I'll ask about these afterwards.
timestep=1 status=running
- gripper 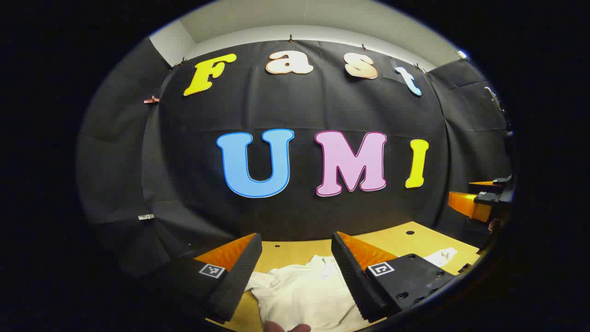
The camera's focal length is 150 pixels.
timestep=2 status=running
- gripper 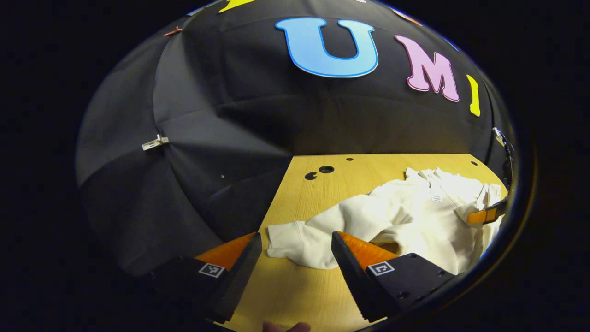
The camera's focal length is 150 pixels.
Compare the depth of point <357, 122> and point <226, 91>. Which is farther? point <357, 122>
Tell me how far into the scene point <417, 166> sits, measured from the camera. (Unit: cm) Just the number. 41.6
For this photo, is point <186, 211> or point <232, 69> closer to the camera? point <232, 69>
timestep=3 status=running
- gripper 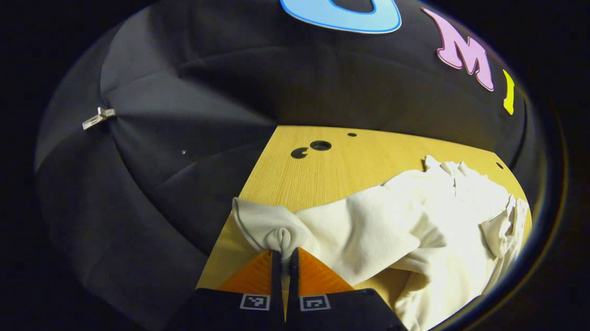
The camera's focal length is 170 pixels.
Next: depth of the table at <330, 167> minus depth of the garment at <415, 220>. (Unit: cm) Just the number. 16.9
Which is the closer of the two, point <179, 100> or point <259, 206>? point <259, 206>
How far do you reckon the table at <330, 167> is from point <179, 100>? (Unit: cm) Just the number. 41.6
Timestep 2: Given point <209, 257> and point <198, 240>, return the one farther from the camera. point <198, 240>
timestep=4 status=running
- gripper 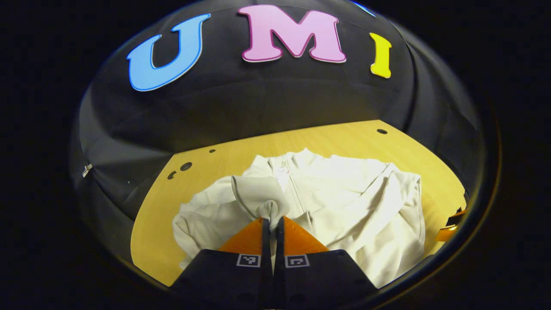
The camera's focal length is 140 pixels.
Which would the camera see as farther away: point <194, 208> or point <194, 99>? point <194, 99>
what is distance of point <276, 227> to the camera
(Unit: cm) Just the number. 11.6
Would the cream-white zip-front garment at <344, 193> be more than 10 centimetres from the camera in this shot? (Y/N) Y
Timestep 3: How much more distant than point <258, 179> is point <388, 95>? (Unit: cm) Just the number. 5.7
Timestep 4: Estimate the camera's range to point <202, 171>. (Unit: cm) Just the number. 40.9
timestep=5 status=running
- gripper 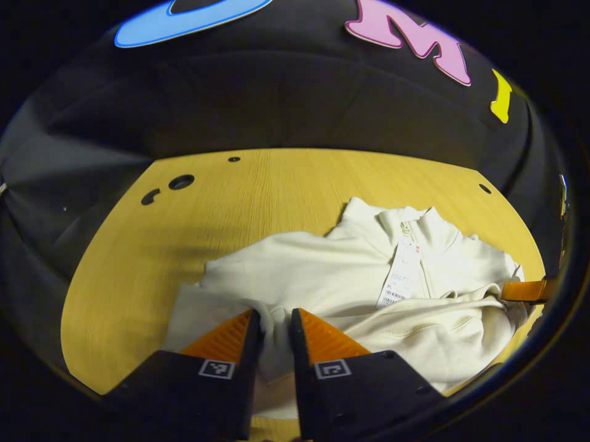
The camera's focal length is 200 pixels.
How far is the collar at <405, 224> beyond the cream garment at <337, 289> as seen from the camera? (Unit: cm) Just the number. 7.2
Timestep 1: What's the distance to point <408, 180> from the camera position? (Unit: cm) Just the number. 62.6
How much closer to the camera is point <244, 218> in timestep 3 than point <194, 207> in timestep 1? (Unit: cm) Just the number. 45.6
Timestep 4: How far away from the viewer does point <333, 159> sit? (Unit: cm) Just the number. 33.1
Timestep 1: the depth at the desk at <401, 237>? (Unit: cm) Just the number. 56.7
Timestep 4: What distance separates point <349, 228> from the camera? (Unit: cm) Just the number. 17.1
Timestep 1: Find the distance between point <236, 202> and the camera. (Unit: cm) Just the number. 63.8
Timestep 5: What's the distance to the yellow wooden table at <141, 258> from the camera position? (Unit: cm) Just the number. 21.2
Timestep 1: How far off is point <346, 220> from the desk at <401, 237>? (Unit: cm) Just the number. 37.3
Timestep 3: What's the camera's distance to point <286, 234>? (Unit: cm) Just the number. 13.8
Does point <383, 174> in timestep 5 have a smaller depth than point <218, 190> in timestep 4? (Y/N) N
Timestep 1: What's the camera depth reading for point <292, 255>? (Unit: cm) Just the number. 57.6
